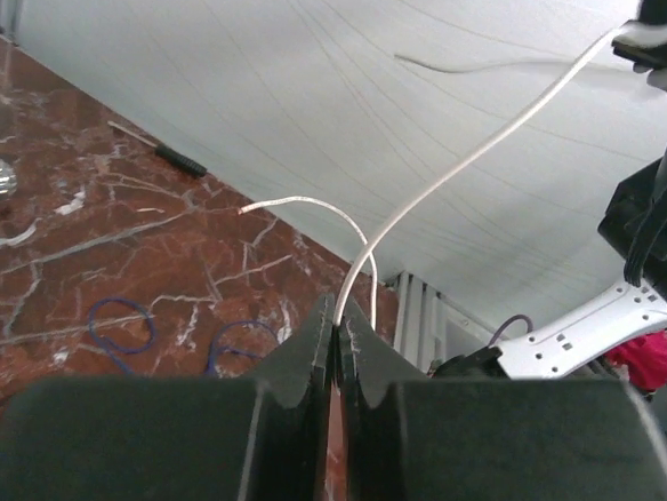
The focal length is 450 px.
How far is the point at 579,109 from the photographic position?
56.8 centimetres

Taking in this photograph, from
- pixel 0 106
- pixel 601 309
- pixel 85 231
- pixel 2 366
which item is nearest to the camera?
pixel 2 366

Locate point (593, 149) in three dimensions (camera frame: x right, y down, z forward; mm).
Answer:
(349, -136, 591)

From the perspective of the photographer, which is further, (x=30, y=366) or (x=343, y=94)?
(x=343, y=94)

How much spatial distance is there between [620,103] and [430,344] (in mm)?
405

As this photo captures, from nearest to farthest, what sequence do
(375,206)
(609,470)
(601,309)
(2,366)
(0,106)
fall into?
(609,470), (2,366), (601,309), (0,106), (375,206)

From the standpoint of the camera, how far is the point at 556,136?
592mm

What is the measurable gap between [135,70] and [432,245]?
20.90 inches

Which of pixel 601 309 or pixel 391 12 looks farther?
pixel 391 12

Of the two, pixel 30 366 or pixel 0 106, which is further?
pixel 0 106

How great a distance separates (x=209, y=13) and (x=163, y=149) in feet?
0.64

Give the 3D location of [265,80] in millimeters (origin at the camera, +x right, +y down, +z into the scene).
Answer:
(-97, -242, 635)

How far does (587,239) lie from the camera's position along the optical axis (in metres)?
0.66

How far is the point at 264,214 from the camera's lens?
2.158 ft

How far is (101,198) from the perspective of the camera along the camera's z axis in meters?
0.51

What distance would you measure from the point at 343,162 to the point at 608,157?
36.5cm

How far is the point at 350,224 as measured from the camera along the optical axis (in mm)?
729

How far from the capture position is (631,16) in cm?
50.7

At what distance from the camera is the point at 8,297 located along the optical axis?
38.1 centimetres

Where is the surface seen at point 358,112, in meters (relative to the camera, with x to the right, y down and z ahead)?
(0.035, -0.195, 0.632)

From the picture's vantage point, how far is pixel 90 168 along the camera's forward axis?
0.53m

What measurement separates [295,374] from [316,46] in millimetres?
594

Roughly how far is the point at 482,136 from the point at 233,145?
0.37 meters
